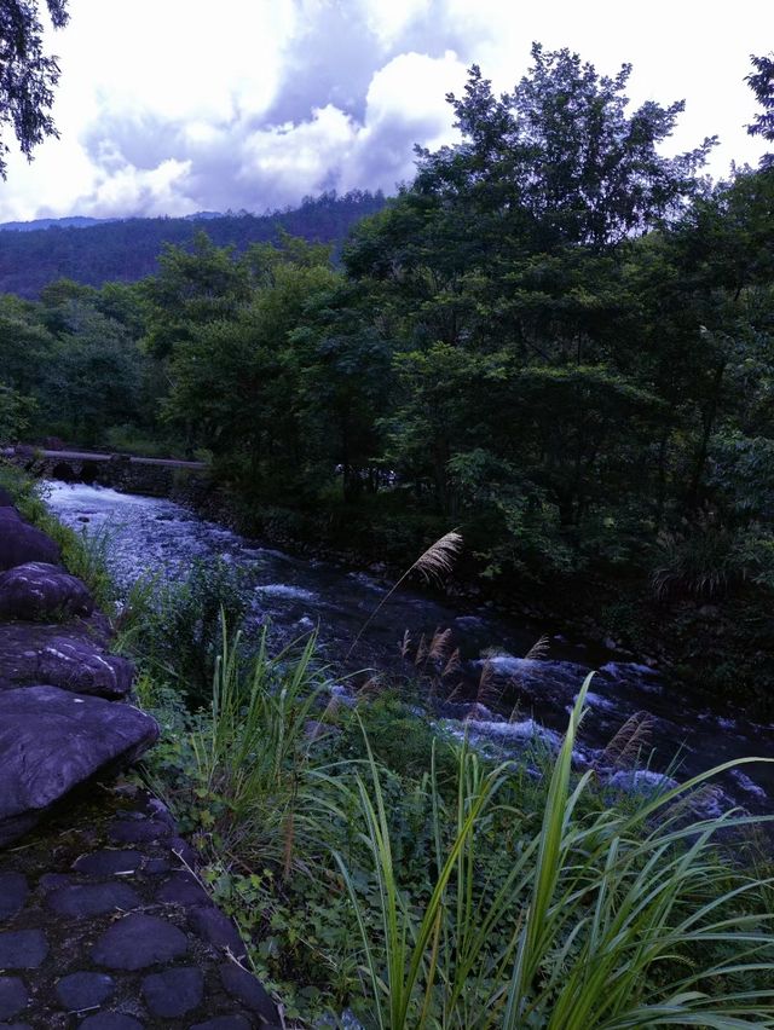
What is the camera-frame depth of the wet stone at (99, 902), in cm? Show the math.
Edge pixels: (48, 903), (138, 897)
True span across the view ≈ 26.4 cm
Apparent span = √((138 - 48)² + (903 - 897)²) = 90 px
Focal length ≈ 620 px
Depth = focal length × true span / apparent span = 620 × 26.4 / 90 = 181.9 cm
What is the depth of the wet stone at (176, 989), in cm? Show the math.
Edge pixels: (141, 992), (203, 992)
True span across the view ≈ 15.4 cm
Apparent span = 203 - 141 = 62 px
Depth = focal length × true span / apparent span = 620 × 15.4 / 62 = 154.0 cm
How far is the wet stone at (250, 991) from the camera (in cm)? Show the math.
Edge pixels: (219, 970), (279, 1019)
True span across the view ≈ 20.0 cm
Apparent span = √((279 - 219)² + (1019 - 970)²) = 77 px
Depth = focal length × true span / apparent span = 620 × 20.0 / 77 = 161.0 cm
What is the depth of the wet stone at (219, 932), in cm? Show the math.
Edge pixels: (191, 908), (244, 954)
True span across the view ≈ 20.2 cm
Apparent span = √((244 - 191)² + (954 - 908)²) = 70 px
Depth = focal length × true span / apparent span = 620 × 20.2 / 70 = 178.9 cm
